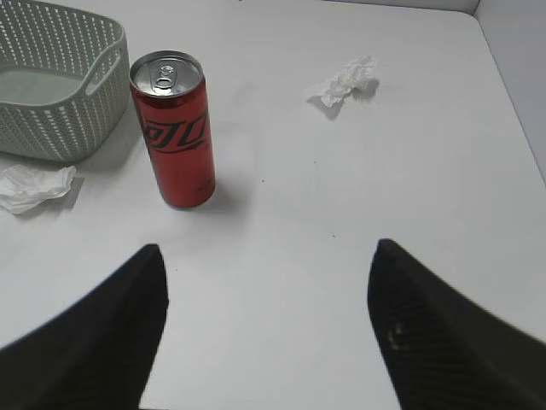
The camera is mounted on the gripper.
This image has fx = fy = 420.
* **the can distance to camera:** 299 millimetres
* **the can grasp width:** 51 millimetres
